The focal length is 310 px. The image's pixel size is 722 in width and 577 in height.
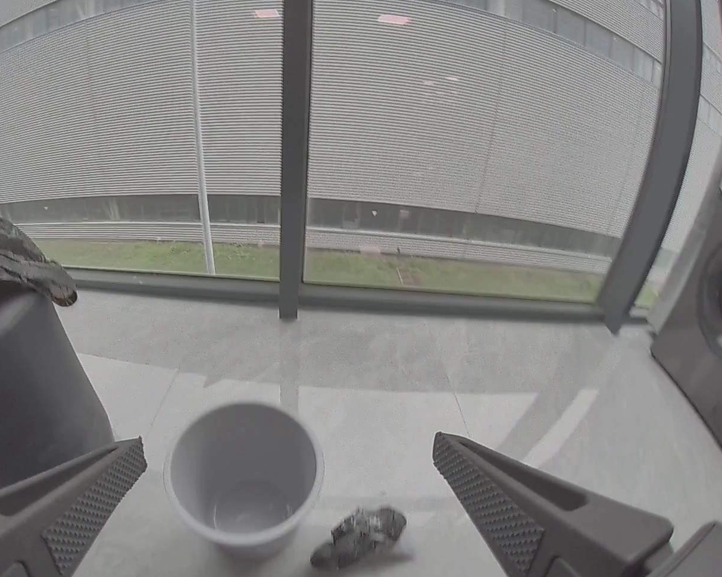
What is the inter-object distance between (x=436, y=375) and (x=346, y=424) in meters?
0.209

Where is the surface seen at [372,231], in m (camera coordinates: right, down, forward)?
(0.028, -0.122, 0.672)

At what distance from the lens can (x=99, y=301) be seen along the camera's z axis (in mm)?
583

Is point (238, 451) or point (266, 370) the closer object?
point (238, 451)

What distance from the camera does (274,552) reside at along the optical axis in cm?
28.5

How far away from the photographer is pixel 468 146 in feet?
1.966

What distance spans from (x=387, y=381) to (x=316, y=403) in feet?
0.454

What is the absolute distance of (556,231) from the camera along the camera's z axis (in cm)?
71.7

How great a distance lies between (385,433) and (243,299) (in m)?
0.421

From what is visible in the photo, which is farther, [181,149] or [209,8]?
[181,149]

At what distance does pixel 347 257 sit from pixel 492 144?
392 mm

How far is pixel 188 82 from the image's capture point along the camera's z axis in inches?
18.06

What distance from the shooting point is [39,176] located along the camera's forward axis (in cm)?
47.8

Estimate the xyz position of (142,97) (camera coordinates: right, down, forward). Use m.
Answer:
(-0.418, -0.394, 0.454)

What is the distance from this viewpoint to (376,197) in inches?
24.99

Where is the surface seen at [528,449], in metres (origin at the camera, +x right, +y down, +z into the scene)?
(0.293, 0.263, 0.474)

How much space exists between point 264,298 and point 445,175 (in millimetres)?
473

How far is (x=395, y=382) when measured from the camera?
560 mm

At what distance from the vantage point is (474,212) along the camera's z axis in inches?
26.53

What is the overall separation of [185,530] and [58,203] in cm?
80.2

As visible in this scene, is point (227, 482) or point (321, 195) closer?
point (227, 482)
